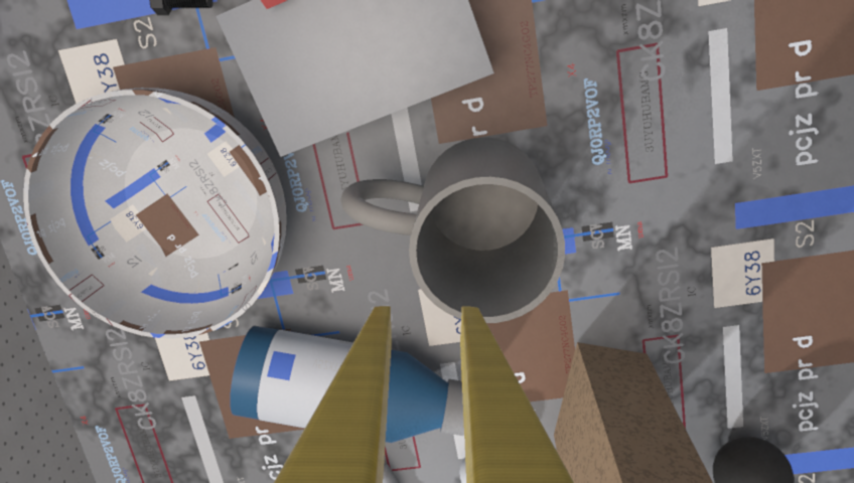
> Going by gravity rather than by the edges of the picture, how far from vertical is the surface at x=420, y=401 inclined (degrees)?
51
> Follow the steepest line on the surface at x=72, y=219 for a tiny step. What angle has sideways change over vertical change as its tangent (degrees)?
22
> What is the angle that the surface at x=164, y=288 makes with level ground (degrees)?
55
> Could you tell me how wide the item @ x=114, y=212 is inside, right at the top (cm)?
12.2
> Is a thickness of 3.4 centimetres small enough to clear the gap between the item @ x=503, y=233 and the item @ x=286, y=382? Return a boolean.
true
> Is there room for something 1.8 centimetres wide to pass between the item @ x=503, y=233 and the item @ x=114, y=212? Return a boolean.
true
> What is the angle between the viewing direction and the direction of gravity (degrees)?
19
